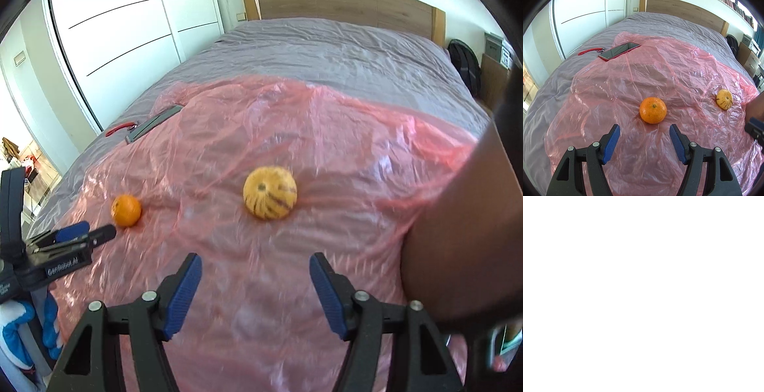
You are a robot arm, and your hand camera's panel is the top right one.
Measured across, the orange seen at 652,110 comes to 46 mm.
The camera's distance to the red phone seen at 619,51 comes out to 290 mm.
